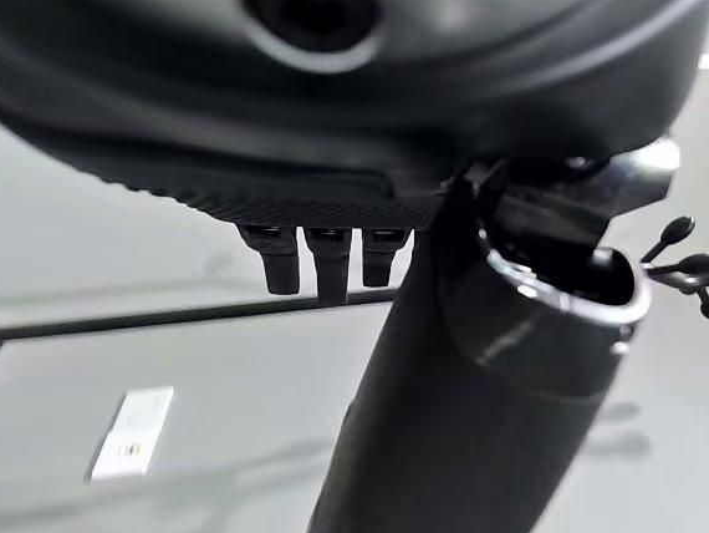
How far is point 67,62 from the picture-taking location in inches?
2.03

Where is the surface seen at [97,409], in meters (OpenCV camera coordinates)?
(-0.455, 0.254, 0.715)

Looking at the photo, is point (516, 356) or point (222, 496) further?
point (222, 496)

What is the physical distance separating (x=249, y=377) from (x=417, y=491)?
69.6cm

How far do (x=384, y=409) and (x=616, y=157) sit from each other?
0.209 ft

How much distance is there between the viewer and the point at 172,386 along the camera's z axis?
73.2 centimetres

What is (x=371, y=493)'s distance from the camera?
0.088 m

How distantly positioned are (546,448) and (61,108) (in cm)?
9.7

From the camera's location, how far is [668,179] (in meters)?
0.057

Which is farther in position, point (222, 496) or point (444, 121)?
point (222, 496)

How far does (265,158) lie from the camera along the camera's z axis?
0.197ft

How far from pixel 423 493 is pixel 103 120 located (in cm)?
9.0

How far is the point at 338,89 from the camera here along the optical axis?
50 millimetres

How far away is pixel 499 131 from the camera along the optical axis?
0.055 m

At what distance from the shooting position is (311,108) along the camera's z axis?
0.051 meters

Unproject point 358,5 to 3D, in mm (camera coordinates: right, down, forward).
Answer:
(1, -31, 46)

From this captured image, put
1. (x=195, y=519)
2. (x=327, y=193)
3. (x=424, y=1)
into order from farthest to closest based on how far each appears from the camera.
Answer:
(x=195, y=519)
(x=327, y=193)
(x=424, y=1)

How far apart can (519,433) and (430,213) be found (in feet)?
0.148

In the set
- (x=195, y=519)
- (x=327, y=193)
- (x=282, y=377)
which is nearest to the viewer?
(x=327, y=193)

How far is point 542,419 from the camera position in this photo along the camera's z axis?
0.200 feet

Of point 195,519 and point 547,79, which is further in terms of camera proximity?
point 195,519

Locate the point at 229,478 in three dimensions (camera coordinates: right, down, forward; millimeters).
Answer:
(-191, 328, 601)

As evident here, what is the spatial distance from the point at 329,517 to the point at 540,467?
0.225ft
